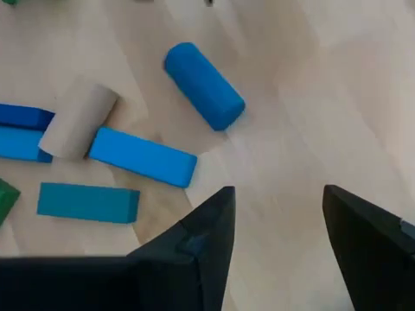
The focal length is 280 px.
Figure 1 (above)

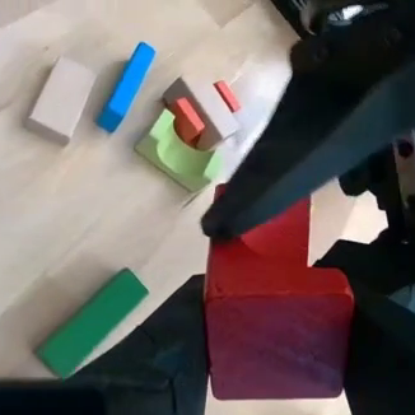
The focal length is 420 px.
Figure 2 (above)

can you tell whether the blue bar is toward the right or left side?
Left
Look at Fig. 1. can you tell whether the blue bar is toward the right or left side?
Left
